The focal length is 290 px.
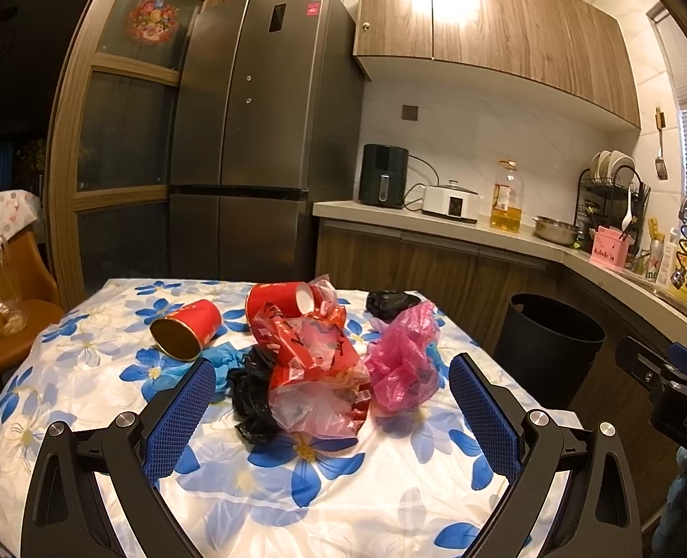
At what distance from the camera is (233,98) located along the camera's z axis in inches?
35.67

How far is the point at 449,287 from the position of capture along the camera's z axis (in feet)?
3.338

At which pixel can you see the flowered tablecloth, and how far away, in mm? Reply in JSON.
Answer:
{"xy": [316, 494], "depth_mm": 185}

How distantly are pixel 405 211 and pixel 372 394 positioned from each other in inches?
41.75

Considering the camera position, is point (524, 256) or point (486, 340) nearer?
point (524, 256)

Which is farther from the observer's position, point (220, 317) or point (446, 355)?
point (446, 355)

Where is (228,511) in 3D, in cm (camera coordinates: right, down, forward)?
(-8.3, 17.3, 14.8)

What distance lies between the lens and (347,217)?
104.4 centimetres

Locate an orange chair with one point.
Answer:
(40, 313)

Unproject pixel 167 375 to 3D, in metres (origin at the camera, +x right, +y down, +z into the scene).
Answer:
(-0.201, 0.111, 0.271)

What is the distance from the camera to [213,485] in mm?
165

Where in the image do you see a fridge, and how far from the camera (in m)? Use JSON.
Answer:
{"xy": [251, 145], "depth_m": 0.941}

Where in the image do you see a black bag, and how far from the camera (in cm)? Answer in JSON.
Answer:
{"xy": [254, 395], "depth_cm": 23.6}

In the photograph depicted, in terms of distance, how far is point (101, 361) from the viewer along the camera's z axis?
0.831 ft

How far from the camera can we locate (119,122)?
80.9 centimetres

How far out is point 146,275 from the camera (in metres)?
1.182

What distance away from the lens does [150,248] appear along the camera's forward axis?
3.857 ft

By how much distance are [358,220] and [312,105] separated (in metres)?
0.452

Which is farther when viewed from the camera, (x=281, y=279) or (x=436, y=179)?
(x=436, y=179)

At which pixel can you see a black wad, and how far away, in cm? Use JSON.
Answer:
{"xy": [390, 303], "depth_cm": 50.9}

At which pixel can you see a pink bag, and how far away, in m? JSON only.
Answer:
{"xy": [405, 362], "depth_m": 0.262}

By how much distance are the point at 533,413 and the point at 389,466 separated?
0.207 meters

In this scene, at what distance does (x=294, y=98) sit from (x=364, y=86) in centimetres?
75.7
